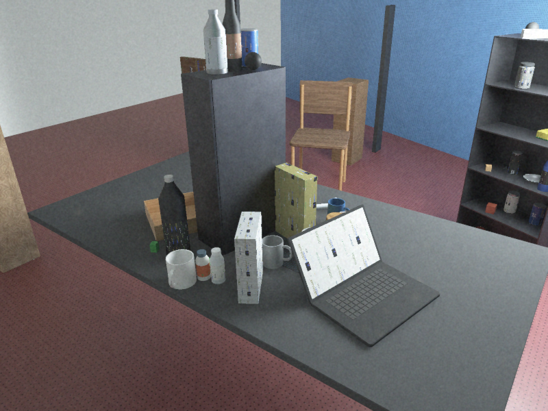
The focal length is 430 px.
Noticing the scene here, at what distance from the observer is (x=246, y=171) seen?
1.523m

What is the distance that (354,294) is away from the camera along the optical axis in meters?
1.352

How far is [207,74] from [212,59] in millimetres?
49

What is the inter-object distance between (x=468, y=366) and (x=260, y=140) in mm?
933

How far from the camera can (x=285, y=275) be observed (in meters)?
1.471

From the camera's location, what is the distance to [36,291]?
247.2 centimetres

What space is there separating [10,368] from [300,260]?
154.4 centimetres

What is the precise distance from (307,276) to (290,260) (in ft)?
0.740

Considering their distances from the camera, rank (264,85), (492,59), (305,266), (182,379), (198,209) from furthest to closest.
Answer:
(492,59), (182,379), (198,209), (264,85), (305,266)

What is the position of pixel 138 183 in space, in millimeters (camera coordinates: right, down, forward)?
(-678, -108, 2165)

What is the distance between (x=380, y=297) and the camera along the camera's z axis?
52.70 inches

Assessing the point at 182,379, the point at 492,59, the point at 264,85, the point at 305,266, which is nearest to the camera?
the point at 305,266

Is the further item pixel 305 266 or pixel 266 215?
pixel 266 215

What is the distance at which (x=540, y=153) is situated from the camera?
2.514 m

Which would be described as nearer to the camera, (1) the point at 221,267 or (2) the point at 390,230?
(1) the point at 221,267

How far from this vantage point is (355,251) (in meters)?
1.450

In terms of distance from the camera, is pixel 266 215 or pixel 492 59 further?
pixel 492 59

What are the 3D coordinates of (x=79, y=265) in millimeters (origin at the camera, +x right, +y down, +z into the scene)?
(-1211, 372, 2698)

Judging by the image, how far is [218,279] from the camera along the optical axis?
142.3 centimetres

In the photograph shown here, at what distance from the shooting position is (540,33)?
221.7cm

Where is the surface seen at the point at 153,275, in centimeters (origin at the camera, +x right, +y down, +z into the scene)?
(-41.2, 23.7, 148.0)

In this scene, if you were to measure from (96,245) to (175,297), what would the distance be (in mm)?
466

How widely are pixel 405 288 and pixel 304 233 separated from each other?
368 millimetres
